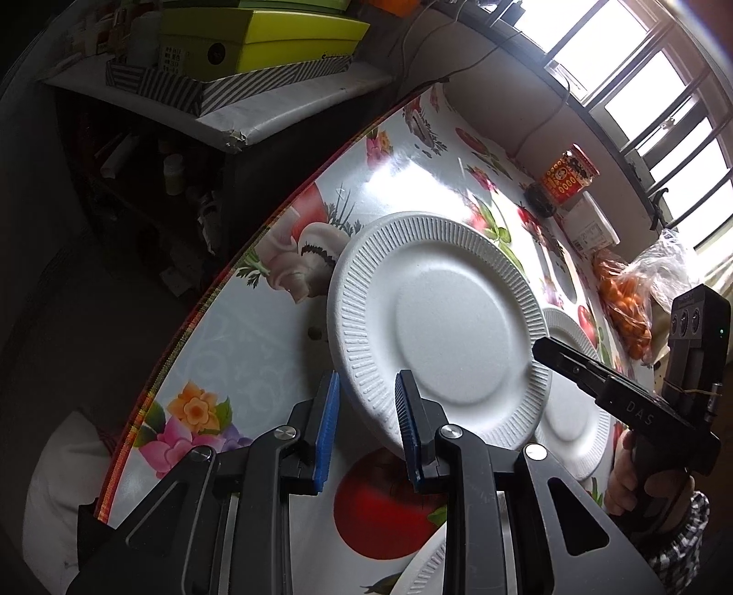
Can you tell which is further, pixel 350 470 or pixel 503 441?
pixel 503 441

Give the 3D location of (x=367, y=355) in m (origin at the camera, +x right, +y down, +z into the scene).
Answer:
(0.001, 0.024, 0.138)

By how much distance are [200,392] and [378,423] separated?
0.269ft

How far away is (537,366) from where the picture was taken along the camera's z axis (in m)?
0.18

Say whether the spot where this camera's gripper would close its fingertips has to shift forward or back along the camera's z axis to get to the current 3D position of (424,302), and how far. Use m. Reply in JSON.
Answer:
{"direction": "forward", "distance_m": 0.044}

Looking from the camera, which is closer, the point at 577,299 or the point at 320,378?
the point at 320,378

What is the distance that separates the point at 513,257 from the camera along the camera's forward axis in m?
0.27

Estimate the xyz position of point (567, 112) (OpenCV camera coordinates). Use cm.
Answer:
(43.7, -42.0, 37.4)

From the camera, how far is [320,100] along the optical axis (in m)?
0.27

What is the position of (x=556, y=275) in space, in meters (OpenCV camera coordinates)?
(0.253, -0.042, 0.308)

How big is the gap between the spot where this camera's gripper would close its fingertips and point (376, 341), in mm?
24

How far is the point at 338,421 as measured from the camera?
0.424 feet

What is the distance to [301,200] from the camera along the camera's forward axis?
0.512 feet

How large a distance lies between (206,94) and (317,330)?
22.6 centimetres

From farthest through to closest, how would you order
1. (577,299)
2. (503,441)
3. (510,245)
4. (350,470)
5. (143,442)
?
(577,299) → (510,245) → (503,441) → (350,470) → (143,442)

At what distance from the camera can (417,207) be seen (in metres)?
0.23

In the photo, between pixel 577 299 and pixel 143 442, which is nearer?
pixel 143 442

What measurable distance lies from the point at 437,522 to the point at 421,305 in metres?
0.13

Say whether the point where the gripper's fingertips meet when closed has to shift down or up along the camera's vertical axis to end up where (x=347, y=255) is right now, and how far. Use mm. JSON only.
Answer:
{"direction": "up", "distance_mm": 63}

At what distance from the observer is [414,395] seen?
0.10 metres

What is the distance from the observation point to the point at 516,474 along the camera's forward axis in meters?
0.06

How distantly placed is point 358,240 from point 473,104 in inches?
21.19

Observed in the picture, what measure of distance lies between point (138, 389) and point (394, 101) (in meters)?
0.94

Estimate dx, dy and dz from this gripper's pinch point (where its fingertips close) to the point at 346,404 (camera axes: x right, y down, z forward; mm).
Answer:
(-9, 14, 4)

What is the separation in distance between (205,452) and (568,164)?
0.51 m

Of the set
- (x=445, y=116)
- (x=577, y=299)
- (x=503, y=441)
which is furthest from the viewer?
(x=445, y=116)

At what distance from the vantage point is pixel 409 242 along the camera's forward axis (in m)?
0.18
